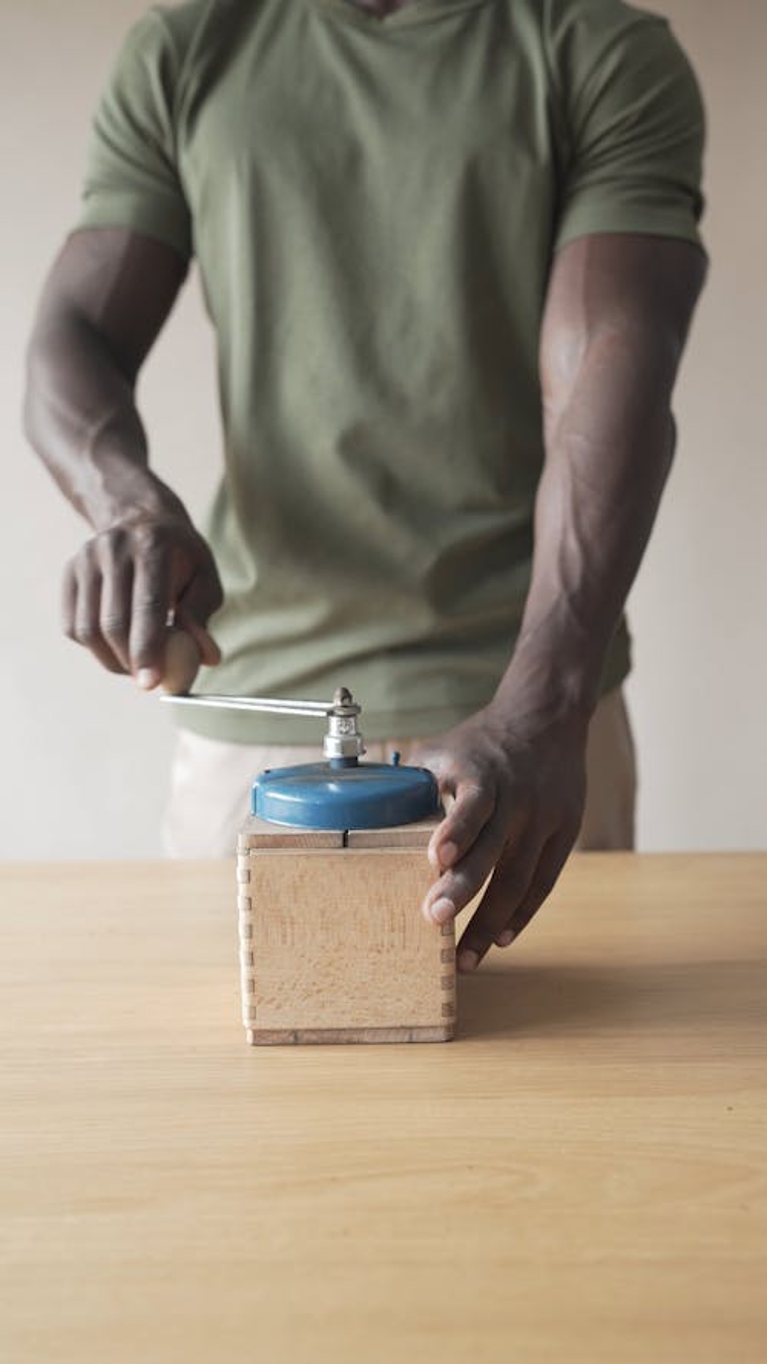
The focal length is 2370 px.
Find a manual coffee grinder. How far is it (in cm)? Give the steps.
Pixel: (338, 893)
Edge pixels: (310, 703), (362, 1041)
Span in the image = sqrt((362 - 310)**2 + (1041 - 703)**2) = 342 px
Physical span ~ 18.5 cm
Distance from the camera = focal length * physical span / span in the image = 2370 * 18.5 / 342 = 128.2 cm
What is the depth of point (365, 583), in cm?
180.2
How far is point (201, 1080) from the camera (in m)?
1.26
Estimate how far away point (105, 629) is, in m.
1.49
